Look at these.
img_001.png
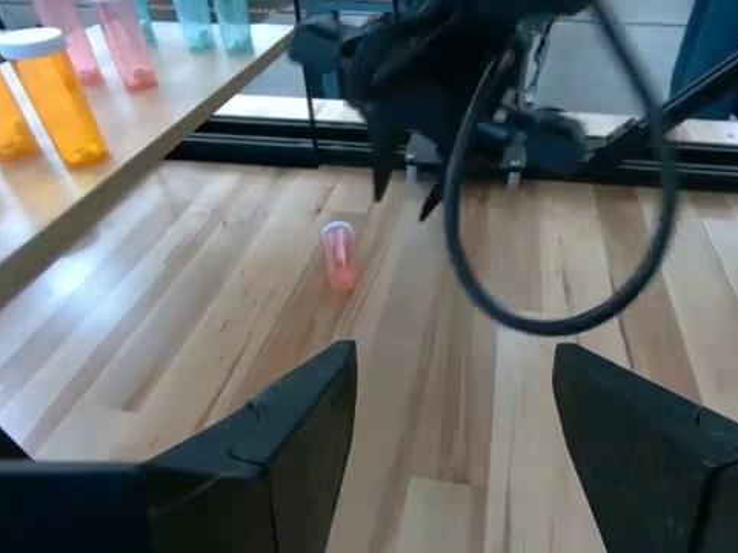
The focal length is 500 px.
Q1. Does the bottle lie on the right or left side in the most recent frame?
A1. left

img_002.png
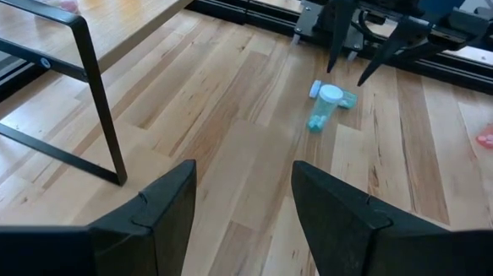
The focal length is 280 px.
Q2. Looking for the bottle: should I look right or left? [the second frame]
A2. right

